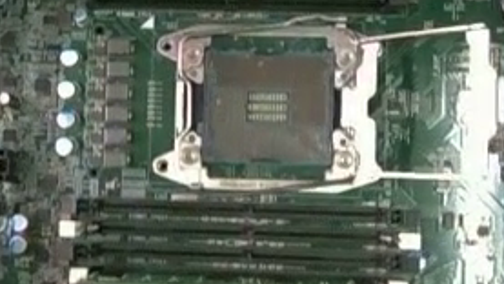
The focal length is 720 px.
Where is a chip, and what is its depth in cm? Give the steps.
Pixel: (268, 104)
Endpoints: (202, 107), (333, 109)
Size in the image = sqrt((333 - 202)^2 + (109 - 107)^2) = 131 px
Physical size ≈ 5.9 cm
Distance = focal length * physical size / size in the image = 720 * 5.9 / 131 = 32.4 cm
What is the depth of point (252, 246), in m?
0.322
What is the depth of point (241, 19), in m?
0.328
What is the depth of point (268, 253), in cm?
32.0
